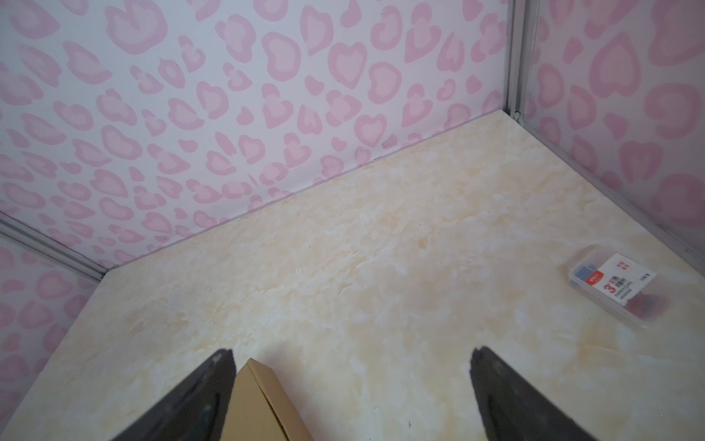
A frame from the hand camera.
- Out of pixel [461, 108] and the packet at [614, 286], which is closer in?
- It looks like the packet at [614, 286] is nearer.
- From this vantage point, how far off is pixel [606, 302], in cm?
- Around 24.5 centimeters.
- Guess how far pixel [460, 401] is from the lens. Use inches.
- The depth is 10.0 inches.
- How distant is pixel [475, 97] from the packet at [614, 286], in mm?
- Somewhere around 412 millimeters.
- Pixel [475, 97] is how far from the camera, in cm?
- About 52.1 centimeters from the camera.
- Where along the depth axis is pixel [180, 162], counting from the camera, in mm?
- I'd say 559 millimeters.
